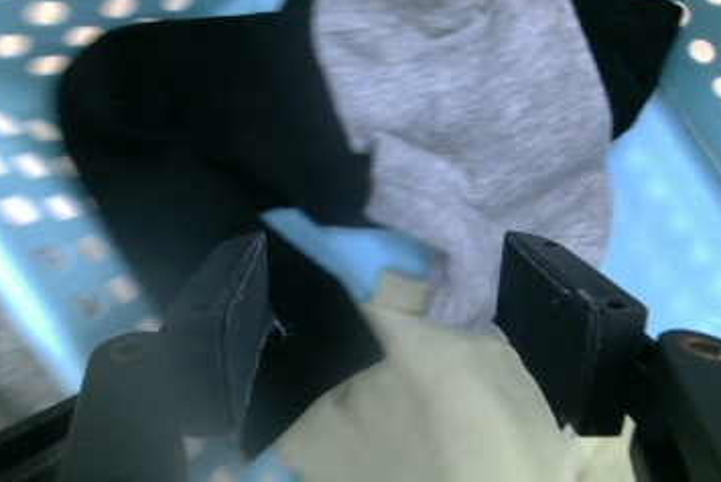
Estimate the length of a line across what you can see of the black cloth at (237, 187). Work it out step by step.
Real size: about 14.3 cm
Endpoints: (160, 22), (331, 387)
Size in pixels = sqrt((331 - 160)^2 + (387 - 22)^2) = 403 px
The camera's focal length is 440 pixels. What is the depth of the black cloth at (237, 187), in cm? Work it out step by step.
Depth = focal length * real size / size in pixels = 440 * 14.3 / 403 = 15.6 cm
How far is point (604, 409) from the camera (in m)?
0.071
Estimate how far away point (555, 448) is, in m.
0.167
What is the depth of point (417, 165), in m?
0.146
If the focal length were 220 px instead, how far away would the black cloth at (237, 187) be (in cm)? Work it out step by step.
Depth = focal length * real size / size in pixels = 220 * 14.3 / 403 = 7.8 cm
